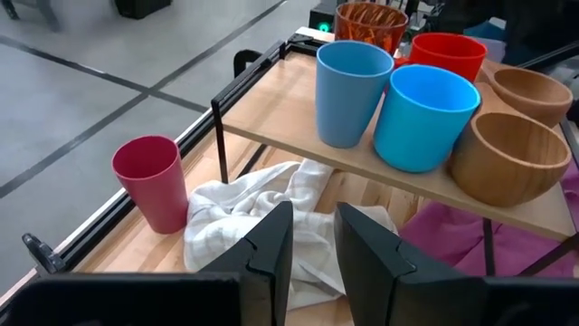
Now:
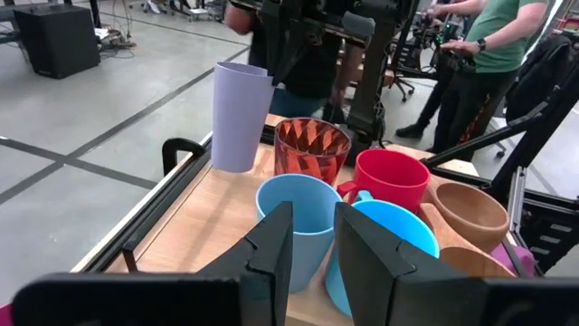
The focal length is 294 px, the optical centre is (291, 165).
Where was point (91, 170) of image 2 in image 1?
[171, 101]
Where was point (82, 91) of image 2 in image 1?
[158, 29]
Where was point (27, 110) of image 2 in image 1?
[116, 48]
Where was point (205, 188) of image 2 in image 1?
[273, 75]
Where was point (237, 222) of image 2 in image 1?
[299, 98]
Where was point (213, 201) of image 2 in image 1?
[279, 84]
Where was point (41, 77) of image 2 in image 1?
[124, 18]
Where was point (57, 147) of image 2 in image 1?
[142, 80]
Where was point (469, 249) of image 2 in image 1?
[517, 116]
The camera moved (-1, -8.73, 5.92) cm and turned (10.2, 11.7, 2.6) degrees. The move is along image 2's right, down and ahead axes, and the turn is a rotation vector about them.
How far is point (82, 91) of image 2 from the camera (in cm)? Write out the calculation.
Same point in image 1: (158, 29)
Lens distortion: small
Corrected for the turn = (158, 29) rotated by (-10.2, -11.7, -2.6) degrees = (84, 84)
Disparity in y = 84 - 91 = -7 px, too small to triangulate
Depth ≈ 282.3 cm
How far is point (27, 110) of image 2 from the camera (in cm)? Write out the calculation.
Same point in image 1: (116, 48)
Lens distortion: small
Corrected for the turn = (116, 48) rotated by (-10.2, -11.7, -2.6) degrees = (31, 102)
Disparity in y = 102 - 110 = -8 px, too small to triangulate
Depth ≈ 238.5 cm
